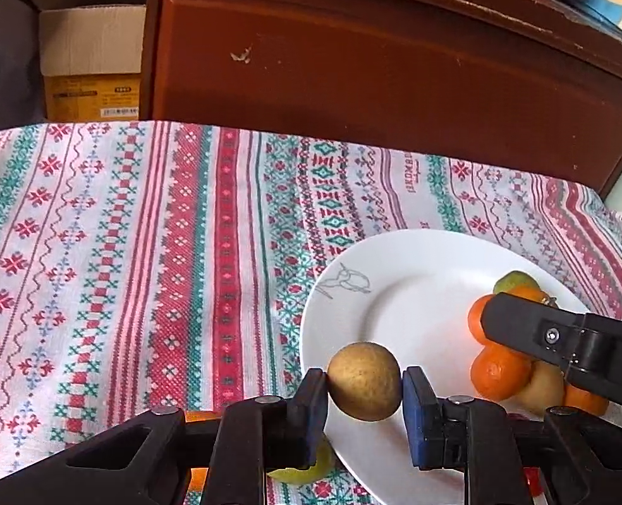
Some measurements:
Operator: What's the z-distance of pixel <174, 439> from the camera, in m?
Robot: about 0.088 meters
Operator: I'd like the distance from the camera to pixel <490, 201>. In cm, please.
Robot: about 36.3 centimeters
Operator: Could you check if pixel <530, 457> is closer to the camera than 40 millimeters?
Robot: no
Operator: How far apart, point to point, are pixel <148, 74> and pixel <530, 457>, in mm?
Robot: about 342 millimeters
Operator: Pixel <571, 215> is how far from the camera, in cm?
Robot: about 38.7 centimeters
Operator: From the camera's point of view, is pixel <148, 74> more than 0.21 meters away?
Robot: yes
